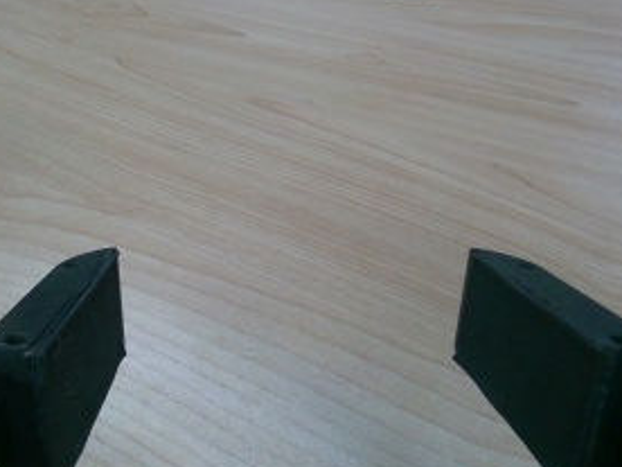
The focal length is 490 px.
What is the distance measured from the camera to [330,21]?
0.935 feet

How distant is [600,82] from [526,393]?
21.5cm

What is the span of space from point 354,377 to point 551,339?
0.089 meters

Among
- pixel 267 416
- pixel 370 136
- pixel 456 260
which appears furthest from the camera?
pixel 370 136

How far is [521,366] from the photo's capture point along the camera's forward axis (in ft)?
0.272

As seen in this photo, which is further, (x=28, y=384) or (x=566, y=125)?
(x=566, y=125)

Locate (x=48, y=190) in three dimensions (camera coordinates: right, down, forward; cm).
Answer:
(-11.5, -1.9, 20.2)

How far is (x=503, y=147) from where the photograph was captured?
0.722 feet

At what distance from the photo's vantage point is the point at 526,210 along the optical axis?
0.656ft

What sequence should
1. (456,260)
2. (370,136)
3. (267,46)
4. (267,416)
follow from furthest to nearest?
(267,46) > (370,136) > (456,260) > (267,416)

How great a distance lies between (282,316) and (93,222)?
90 mm

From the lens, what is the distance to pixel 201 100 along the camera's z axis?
0.240 meters

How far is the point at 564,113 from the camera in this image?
0.234m

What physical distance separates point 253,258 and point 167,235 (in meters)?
0.036

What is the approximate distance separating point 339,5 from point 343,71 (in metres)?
0.068

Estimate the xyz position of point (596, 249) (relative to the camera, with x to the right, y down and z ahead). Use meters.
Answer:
(0.102, 0.006, 0.190)

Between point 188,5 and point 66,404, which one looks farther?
point 188,5

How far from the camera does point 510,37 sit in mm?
273

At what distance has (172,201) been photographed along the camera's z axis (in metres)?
0.200

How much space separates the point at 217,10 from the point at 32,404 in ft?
0.932

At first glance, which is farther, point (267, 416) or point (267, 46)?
point (267, 46)

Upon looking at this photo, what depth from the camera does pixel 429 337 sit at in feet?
0.548

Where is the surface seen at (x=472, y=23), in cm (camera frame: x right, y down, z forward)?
(8.6, -11.4, 28.2)
